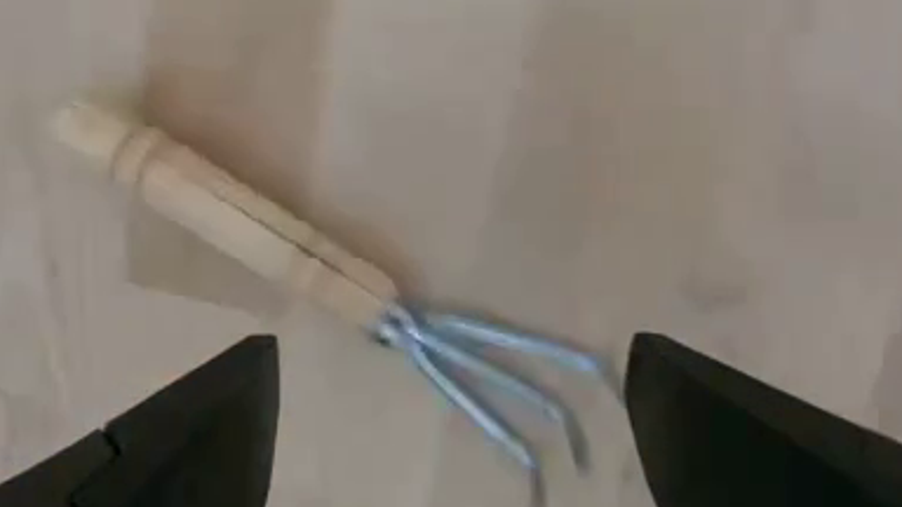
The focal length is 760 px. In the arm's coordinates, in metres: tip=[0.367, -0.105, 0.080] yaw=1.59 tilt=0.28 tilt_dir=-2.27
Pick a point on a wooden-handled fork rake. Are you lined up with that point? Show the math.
Wooden-handled fork rake: pixel (325, 278)
Spot straight below the gripper: (489, 251)
Gap right in the image ≈ -0.040 m
Gap up in the image ≈ -0.007 m
Image right, in the arm's axes = (cos(yaw), sin(yaw)) = (cos(1.59), sin(1.59)) = (-0.019, 1.000)
Image up, in the arm's axes = (-sin(yaw), cos(yaw)) = (-1.000, -0.019)
Move = gap right × image right + gap up × image up = -0.040 × (-0.019, 1.000) + (-0.007) × (-1.000, -0.019) = (0.008, -0.040) m
Target = tip + move = (0.367, -0.105) + (0.008, -0.040) = (0.375, -0.145) m
Length of the move = √(0.008² + (-0.040)²) = 0.041 m
Lined up (within 0.02 m)? 0.041 ≥ 0.02, so no
